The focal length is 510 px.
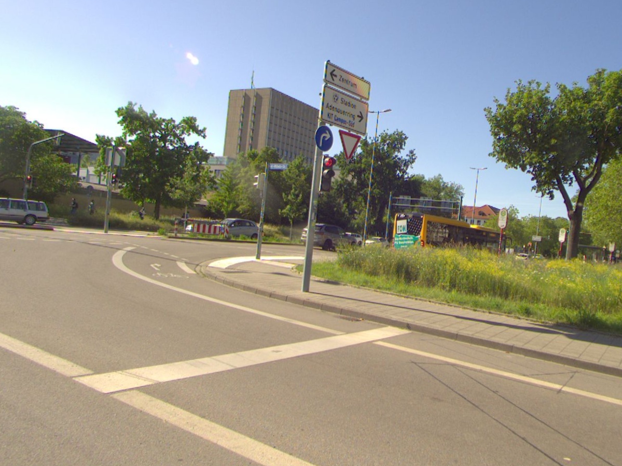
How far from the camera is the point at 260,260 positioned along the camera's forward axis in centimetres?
1905

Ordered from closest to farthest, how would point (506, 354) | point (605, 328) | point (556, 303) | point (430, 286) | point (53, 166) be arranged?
point (506, 354) → point (605, 328) → point (556, 303) → point (430, 286) → point (53, 166)

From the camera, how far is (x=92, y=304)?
8.52 meters

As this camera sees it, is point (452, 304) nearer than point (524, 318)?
No

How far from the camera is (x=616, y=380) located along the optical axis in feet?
23.1

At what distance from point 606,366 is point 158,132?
5585 cm

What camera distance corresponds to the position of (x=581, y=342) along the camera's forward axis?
905 centimetres

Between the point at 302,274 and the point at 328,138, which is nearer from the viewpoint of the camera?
the point at 328,138

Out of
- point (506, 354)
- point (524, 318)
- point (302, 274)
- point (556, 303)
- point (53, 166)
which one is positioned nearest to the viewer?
point (506, 354)

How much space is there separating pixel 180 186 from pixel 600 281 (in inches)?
1534

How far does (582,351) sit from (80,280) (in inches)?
383

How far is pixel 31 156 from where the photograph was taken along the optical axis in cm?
4119

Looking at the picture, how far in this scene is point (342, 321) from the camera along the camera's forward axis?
9585mm

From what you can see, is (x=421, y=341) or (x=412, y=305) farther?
(x=412, y=305)

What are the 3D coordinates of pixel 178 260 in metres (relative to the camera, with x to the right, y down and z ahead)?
(-4.26, 0.89, 17.19)

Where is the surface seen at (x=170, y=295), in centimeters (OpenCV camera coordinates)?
(-275, 120, 1050)

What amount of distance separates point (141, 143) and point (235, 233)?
2274 cm

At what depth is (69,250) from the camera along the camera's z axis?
16.6 m

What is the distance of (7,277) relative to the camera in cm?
1038

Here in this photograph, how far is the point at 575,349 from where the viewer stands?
8340 mm

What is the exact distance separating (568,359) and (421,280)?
22.1 feet

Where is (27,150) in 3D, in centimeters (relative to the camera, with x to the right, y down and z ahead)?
(-2119, -598, 4127)

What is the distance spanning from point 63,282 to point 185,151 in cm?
4826
